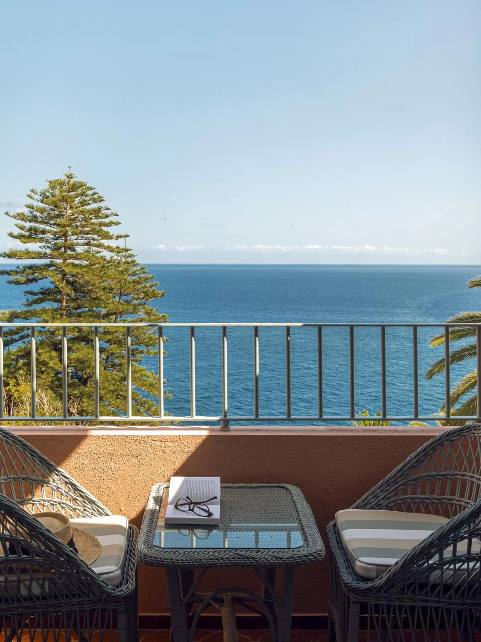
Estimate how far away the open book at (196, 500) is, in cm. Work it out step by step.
Endpoints: (167, 501), (220, 501)
Physical span ≈ 20.2 cm
Span in pixels = 220 − 167 = 53 px
Focal length ≈ 620 px
Distance = focal length × physical span ÷ span in pixels = 620 × 20.2 ÷ 53 = 236.3 cm
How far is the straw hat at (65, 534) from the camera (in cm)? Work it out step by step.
Endpoints: (42, 512), (96, 560)
Physical span ≈ 25.4 cm
Span in pixels = √((96 − 42)² + (560 − 512)²) = 72 px
Distance = focal length × physical span ÷ span in pixels = 620 × 25.4 ÷ 72 = 218.7 cm
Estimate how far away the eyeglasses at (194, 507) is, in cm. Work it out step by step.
Endpoints: (174, 505), (213, 511)
Physical span ≈ 14.8 cm
Span in pixels = √((213 − 174)² + (511 − 505)²) = 39 px
Distance = focal length × physical span ÷ span in pixels = 620 × 14.8 ÷ 39 = 235.3 cm
